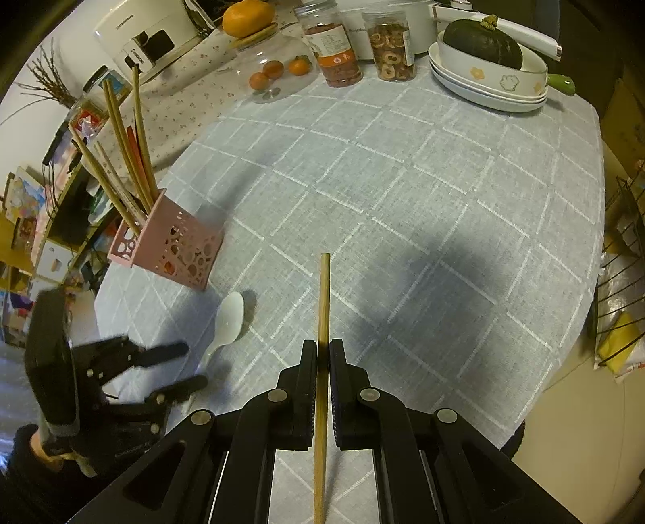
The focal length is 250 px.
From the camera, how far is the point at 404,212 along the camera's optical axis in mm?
204

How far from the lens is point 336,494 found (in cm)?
15.4

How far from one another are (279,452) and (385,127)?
0.349 meters

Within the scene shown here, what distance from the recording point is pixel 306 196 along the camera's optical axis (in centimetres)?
24.1

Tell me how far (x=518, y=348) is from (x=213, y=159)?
1.439 feet

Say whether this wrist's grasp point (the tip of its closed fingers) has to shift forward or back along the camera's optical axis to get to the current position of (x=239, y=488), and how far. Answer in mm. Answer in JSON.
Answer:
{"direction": "back", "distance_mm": 89}

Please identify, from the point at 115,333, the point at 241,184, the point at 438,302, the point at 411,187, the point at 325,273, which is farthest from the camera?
the point at 115,333

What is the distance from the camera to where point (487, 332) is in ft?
0.514

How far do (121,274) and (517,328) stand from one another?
0.552 meters

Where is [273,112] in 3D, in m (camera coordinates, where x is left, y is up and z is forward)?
(0.079, 0.264, 0.312)

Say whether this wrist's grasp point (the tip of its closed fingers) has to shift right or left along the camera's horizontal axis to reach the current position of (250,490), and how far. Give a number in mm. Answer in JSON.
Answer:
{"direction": "left", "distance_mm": 18}

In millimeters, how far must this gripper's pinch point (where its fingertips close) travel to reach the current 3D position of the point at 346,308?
73

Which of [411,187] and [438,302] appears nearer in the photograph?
[438,302]

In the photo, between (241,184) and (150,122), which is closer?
(241,184)

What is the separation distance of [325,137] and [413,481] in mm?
310

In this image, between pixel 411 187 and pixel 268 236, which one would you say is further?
pixel 268 236

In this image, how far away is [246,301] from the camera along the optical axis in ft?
0.758

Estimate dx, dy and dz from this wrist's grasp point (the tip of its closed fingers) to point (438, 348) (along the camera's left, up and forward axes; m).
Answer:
(-0.084, -0.012, 0.038)

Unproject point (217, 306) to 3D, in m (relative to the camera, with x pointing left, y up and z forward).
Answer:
(0.111, -0.024, 0.241)

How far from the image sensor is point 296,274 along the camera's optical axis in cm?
22.1

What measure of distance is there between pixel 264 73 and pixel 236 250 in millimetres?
353

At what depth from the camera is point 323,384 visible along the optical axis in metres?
0.113

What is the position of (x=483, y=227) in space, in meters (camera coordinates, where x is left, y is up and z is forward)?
(-0.136, 0.047, 0.177)

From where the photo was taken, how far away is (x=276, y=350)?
20.8 centimetres

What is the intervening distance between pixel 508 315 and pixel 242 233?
0.872 feet

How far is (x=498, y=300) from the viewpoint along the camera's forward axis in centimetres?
16.0

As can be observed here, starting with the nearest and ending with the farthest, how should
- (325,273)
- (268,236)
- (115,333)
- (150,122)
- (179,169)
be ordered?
(325,273)
(268,236)
(115,333)
(179,169)
(150,122)
